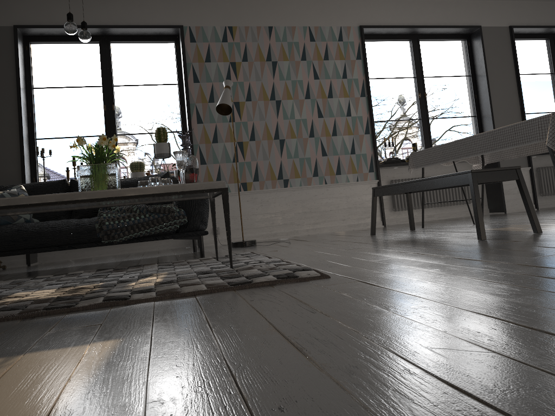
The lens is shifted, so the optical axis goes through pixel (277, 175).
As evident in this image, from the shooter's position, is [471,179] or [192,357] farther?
[471,179]

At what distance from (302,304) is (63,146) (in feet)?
119

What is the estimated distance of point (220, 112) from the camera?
187 inches

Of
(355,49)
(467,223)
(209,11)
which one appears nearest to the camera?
(467,223)

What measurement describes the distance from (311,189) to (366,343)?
16.0 ft

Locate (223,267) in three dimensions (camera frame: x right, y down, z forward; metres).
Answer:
(-0.31, 0.53, 2.72)

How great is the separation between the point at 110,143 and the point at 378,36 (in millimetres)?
4713

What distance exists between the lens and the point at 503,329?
103 centimetres

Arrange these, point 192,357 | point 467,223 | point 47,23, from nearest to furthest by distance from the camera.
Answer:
point 192,357 → point 467,223 → point 47,23

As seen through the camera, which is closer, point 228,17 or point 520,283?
point 520,283

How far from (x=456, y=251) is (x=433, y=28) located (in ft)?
15.6

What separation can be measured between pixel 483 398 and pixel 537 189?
722 centimetres

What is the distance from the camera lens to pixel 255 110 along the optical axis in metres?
5.82

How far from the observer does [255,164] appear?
5.75 metres

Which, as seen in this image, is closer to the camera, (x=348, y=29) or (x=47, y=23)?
(x=47, y=23)

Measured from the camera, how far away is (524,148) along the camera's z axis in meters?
4.52

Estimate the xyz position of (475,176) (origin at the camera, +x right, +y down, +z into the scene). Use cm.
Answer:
(130, 1, 315)

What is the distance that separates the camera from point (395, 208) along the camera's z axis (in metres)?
6.34

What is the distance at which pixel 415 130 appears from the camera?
135 ft

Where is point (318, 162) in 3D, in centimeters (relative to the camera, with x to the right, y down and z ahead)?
(51, -15, 595)

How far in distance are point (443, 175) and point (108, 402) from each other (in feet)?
9.99

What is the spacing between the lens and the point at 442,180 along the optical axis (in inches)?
137

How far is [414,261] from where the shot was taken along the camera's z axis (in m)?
2.33
